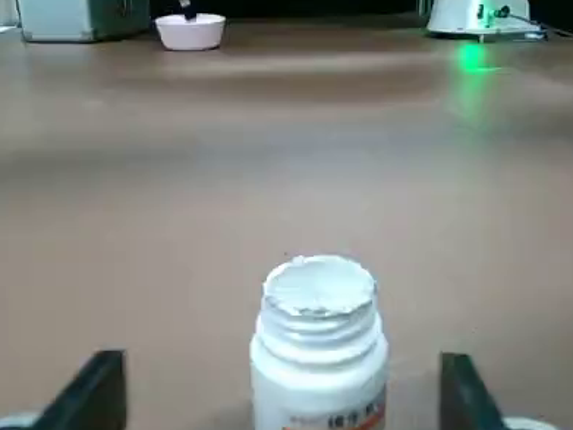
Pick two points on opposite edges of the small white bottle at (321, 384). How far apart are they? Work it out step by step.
Real size: about 3.1 cm
Edge pixels: (252, 384), (384, 384)
Size in pixels = 384 - 252 = 132 px
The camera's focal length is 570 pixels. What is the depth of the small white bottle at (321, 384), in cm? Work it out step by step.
Distance from the camera = focal length * real size / size in pixels = 570 * 3.1 / 132 = 13.4 cm
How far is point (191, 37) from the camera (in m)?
0.967
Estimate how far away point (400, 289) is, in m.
0.236
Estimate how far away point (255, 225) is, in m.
0.298
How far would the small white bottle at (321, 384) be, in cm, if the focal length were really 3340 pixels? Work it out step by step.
Distance from the camera = focal length * real size / size in pixels = 3340 * 3.1 / 132 = 78.4 cm
